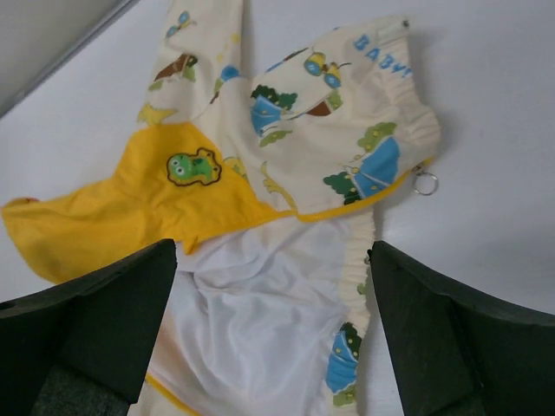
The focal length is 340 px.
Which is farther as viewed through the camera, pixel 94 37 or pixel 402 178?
pixel 94 37

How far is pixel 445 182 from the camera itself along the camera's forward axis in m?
0.294

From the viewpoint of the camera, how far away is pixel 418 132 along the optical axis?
27.0 cm

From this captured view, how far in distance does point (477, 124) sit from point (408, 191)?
79 mm

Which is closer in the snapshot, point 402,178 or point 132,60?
point 402,178

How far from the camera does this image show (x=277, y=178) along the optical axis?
1.010 ft

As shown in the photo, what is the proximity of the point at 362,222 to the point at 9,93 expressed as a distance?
2.547 feet

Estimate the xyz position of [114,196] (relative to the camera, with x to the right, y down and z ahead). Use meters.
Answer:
(-0.208, -0.011, 0.411)

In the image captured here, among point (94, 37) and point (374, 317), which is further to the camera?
point (94, 37)

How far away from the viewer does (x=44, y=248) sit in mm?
440

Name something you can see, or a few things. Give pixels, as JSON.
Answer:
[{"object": "metal zip ring", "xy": [425, 184]}]

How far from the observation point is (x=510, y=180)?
0.271m

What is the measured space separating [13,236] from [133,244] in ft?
0.602

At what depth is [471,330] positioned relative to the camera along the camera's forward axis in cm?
7.0

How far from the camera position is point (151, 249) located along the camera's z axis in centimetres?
12.9

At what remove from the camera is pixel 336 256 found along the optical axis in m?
0.333

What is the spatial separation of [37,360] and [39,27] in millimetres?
733

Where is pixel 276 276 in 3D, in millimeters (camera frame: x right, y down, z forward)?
(-10, 76, 363)
